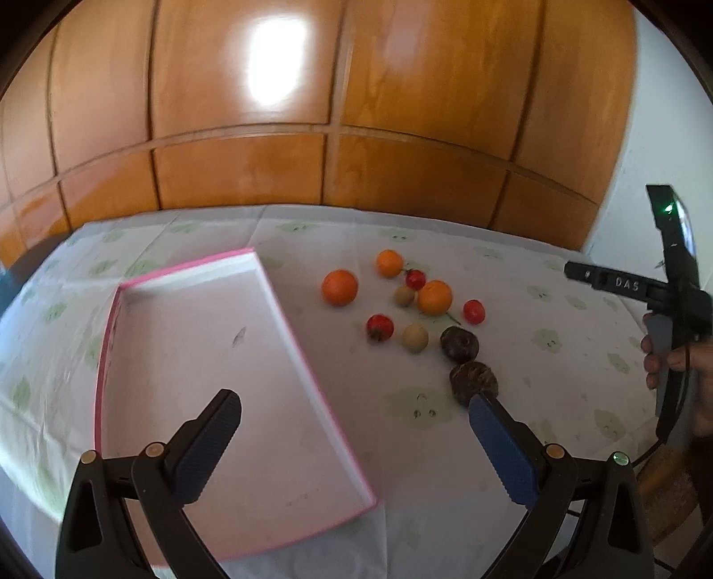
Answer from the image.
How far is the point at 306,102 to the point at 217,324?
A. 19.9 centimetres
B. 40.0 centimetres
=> B
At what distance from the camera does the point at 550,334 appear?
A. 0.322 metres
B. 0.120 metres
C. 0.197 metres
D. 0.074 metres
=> A
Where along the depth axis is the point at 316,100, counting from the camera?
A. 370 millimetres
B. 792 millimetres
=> A
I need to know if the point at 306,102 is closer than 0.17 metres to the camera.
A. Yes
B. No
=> B
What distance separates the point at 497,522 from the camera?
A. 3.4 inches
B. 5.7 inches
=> B
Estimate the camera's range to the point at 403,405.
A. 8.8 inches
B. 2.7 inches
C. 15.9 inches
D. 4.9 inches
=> A
